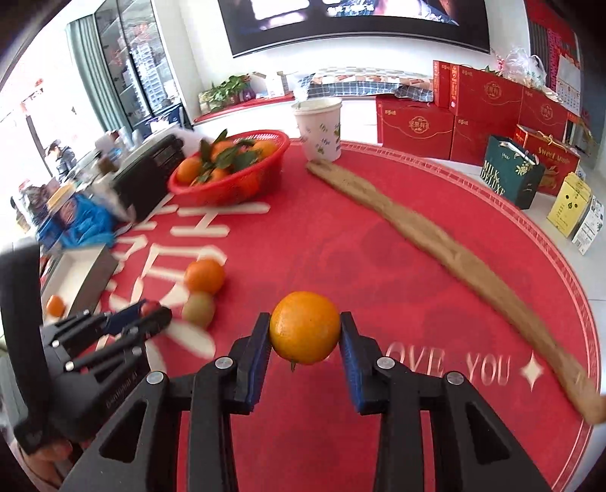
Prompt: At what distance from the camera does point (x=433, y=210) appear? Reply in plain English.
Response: Roughly 21.2 cm.

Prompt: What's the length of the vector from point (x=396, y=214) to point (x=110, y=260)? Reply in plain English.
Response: Straight line: 35.4 cm.

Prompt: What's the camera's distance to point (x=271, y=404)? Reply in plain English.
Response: Close to 12.6 cm.

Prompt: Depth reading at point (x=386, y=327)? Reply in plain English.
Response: Somewhere near 14.8 cm.

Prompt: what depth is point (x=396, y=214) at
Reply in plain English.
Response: 20.5 cm from the camera.

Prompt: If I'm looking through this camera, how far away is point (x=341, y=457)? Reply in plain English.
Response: Roughly 9.8 cm.

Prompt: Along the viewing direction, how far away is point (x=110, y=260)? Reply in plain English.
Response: That's 23.6 cm.

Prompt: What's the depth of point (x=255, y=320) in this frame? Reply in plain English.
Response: I'd estimate 16.8 cm.

